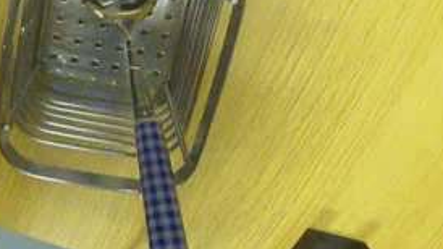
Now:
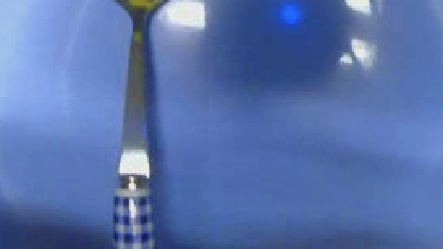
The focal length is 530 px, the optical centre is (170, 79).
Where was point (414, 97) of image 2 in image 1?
out of view
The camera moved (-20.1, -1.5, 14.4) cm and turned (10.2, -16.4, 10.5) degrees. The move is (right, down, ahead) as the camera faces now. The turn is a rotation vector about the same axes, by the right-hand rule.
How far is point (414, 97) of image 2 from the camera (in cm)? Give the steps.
In image 1: out of view, so can't triangulate
Depth by eye ≈ 14.4 cm
